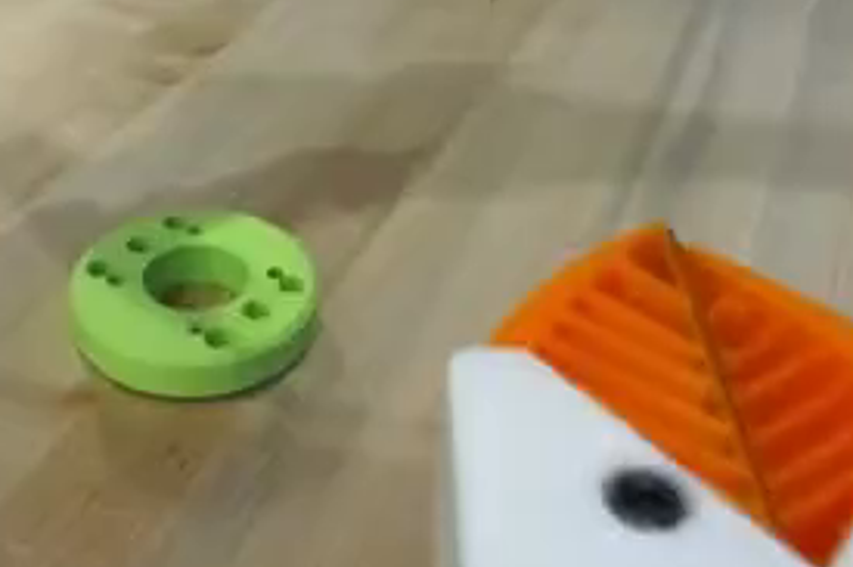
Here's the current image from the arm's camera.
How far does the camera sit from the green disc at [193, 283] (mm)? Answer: Estimated at 428 mm.
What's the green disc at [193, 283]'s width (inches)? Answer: It's about 3.4 in across.
